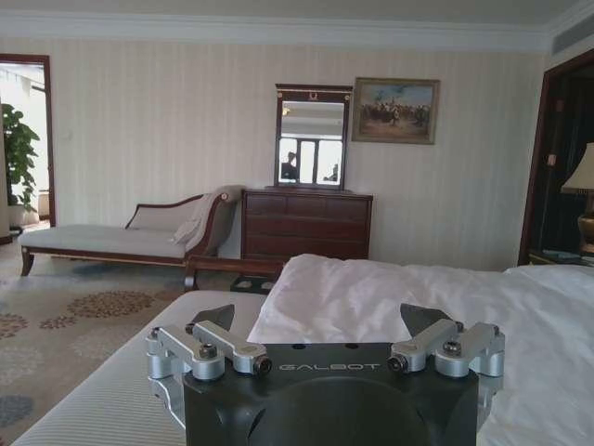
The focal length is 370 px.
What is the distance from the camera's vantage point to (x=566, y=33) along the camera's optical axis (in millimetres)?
3132

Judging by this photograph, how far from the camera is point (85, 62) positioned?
357.1cm

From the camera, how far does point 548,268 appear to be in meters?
1.625

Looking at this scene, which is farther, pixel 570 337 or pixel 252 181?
pixel 252 181

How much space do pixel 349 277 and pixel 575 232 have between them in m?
2.999

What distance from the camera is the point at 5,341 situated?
2031 mm

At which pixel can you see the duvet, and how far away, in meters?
(399, 289), 1.291 meters

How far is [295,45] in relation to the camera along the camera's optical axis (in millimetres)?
3478

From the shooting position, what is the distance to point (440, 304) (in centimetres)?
118.5

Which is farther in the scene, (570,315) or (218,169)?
(218,169)

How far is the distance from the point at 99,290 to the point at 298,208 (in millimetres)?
1747

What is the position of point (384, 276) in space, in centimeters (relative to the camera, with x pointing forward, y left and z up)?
(145.7, -33.8, -19.2)

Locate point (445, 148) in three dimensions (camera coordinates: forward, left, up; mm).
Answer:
(3548, -1422, 776)

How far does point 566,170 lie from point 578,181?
4.166ft

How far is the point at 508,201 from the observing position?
3.583m

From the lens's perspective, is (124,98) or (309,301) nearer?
(309,301)

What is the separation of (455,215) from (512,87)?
4.275 feet

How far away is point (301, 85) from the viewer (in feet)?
11.308
